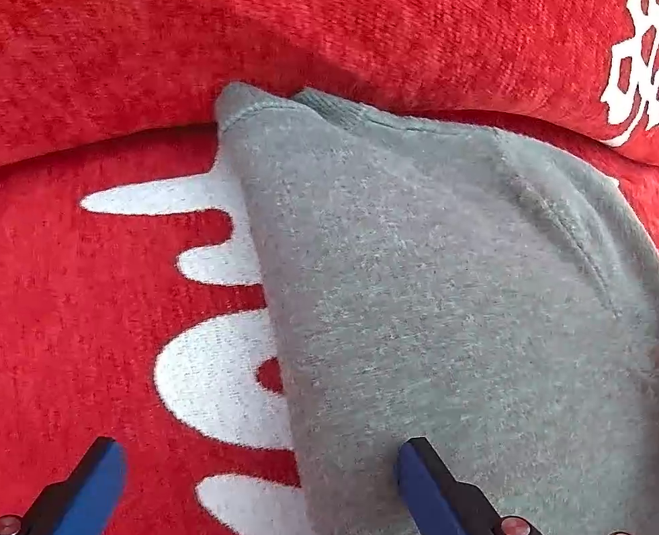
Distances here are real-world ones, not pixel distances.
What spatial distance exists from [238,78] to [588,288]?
7.35 inches

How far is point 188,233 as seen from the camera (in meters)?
0.19

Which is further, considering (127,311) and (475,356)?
(127,311)

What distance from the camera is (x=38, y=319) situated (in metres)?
0.16

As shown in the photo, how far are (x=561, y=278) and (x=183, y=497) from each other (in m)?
0.18

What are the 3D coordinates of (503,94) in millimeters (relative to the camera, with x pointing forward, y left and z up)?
(211, -103, 102)

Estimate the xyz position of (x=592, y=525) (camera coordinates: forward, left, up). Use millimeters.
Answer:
(115, -109, -92)

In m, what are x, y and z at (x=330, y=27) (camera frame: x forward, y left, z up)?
(0.161, -0.005, 0.106)

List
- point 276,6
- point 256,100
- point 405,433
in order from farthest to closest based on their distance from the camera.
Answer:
point 256,100
point 276,6
point 405,433

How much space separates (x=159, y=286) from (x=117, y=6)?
126 mm

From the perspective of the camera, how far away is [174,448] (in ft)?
0.47

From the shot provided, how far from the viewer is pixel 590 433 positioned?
0.13 m

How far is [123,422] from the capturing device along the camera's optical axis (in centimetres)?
14.6

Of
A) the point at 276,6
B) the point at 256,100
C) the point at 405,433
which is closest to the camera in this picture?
the point at 405,433

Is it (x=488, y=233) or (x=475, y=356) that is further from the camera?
(x=488, y=233)

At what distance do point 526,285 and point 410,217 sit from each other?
0.181ft

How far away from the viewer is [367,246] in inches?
5.76

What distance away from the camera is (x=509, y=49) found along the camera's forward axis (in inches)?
7.27

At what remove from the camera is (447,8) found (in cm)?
16.3

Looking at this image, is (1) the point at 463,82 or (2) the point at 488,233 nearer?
(2) the point at 488,233

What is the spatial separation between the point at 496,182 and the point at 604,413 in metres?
0.11

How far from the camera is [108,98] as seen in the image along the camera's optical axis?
0.17 m

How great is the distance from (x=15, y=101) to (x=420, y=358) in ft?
0.67
